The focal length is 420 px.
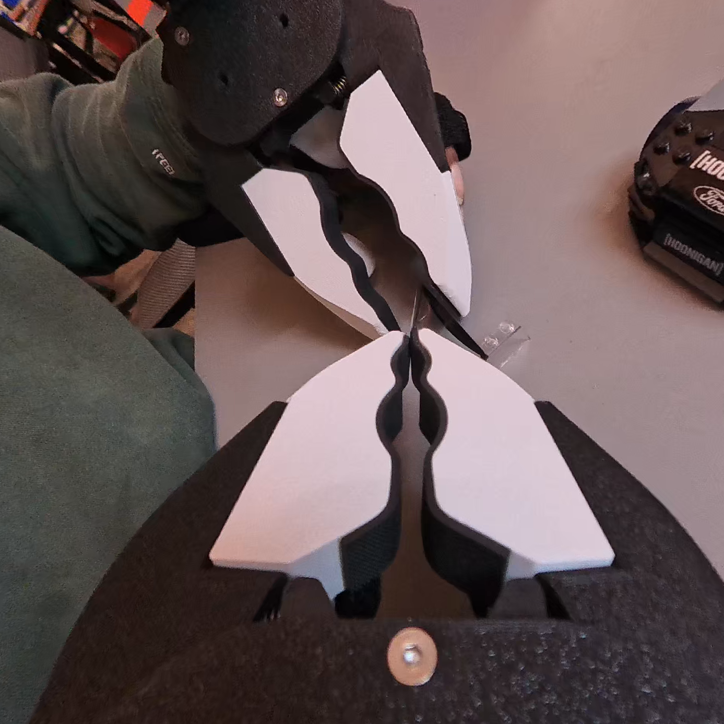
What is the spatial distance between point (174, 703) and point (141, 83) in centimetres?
32.9

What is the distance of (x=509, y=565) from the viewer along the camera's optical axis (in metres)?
0.062

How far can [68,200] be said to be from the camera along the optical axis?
14.30 inches

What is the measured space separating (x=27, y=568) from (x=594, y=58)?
0.329m

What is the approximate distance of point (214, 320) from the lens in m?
0.312

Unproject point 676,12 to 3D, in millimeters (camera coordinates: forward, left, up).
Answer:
(163, -135, 150)

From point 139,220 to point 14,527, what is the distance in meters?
0.242

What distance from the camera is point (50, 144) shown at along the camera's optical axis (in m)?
0.349

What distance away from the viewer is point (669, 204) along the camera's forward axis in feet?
0.409

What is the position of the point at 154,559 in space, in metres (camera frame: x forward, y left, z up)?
(0.068, 0.030, -0.030)

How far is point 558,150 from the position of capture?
179mm

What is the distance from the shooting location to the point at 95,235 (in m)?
0.391

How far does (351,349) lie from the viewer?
0.221 m

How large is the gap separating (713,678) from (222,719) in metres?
0.057

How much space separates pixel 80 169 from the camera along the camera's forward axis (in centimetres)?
34.6

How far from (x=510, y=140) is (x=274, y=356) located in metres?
0.173

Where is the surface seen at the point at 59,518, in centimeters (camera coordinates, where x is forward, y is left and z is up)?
(20.2, 12.9, -6.8)
